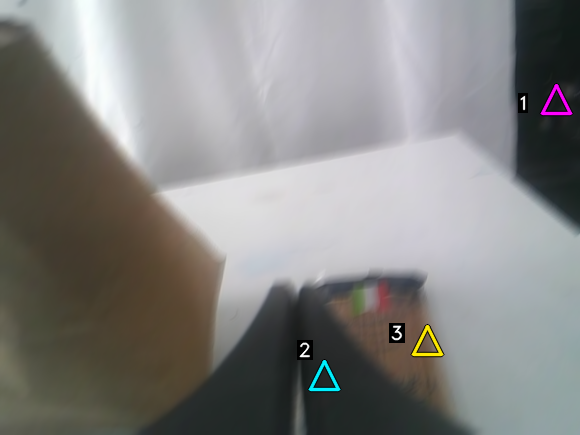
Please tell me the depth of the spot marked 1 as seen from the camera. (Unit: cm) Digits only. 151.0
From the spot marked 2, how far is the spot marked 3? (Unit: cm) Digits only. 26.9
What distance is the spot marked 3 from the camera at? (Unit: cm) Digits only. 31.7
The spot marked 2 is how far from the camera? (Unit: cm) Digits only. 7.5
